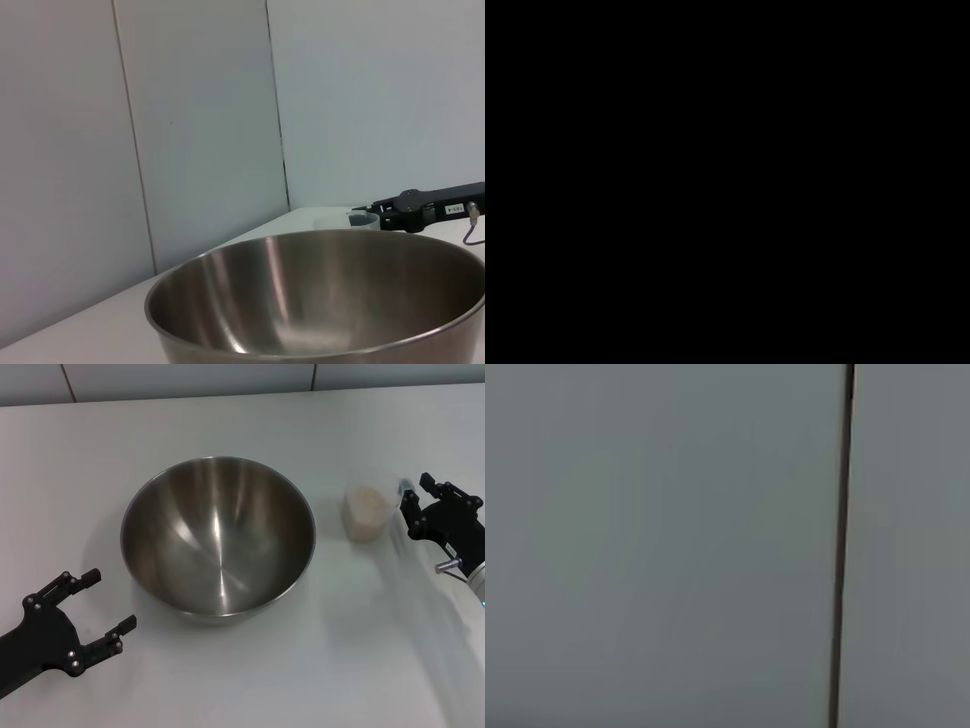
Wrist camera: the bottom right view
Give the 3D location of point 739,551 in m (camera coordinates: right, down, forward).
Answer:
(0.006, 0.003, 0.486)

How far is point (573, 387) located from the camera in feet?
1.603

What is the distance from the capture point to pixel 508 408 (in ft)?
1.640

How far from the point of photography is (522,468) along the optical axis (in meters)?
0.505

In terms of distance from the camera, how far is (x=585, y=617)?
20.26 inches

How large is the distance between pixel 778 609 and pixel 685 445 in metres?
0.087

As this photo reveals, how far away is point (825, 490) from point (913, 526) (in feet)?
0.135

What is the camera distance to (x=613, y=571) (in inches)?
19.88

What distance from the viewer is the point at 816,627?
0.486 meters

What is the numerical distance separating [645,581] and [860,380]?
0.457 ft

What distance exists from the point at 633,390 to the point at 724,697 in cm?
15.1

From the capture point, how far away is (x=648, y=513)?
0.493 meters

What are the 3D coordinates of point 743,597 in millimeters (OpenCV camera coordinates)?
(7, 24, 491)

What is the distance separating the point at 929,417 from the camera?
1.477 feet

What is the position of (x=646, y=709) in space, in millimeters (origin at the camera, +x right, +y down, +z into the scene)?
(-39, 79, 519)

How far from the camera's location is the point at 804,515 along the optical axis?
474mm

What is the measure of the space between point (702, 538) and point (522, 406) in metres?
0.106

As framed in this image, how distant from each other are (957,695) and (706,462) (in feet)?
0.504
